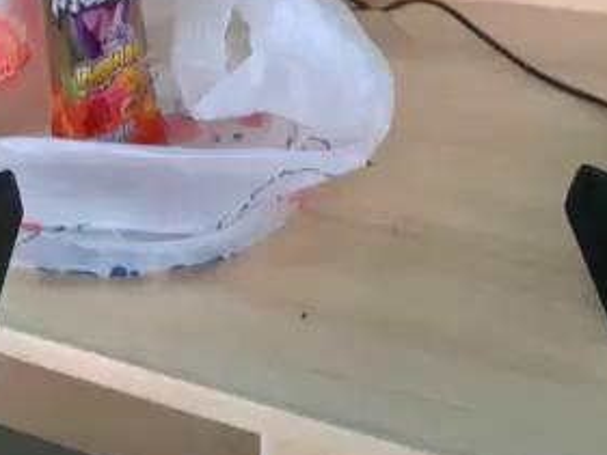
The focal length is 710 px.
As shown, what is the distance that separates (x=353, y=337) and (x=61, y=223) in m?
0.144

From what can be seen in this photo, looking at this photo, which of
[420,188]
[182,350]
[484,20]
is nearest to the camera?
[182,350]

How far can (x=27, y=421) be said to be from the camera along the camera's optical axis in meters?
1.299

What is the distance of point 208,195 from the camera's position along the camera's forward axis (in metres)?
0.326

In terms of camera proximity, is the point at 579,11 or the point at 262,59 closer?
the point at 262,59

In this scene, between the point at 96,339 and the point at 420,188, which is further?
the point at 420,188

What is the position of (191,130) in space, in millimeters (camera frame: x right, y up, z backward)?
(-66, 56, -403)

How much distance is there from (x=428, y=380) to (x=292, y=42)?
18.1cm

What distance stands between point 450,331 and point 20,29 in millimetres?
289

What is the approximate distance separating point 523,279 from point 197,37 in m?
0.219

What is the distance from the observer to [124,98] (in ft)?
1.181

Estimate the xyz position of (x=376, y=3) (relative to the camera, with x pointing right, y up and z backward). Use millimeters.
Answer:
(62, 197, -619)

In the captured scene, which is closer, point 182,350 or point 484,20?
point 182,350

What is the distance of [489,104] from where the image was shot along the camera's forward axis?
1.601ft

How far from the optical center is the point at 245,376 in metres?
0.292

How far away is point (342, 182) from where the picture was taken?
1.340 ft

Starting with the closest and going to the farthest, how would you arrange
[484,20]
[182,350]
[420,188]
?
[182,350] < [420,188] < [484,20]

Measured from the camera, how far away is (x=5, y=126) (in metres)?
0.423

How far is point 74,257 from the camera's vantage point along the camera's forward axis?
32.2cm

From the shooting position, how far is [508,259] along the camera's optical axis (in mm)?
363

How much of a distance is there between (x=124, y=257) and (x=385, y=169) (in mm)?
171

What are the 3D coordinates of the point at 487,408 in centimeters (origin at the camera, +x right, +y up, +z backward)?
(7.2, -7.3, -28.9)

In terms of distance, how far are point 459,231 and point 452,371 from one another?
0.098m
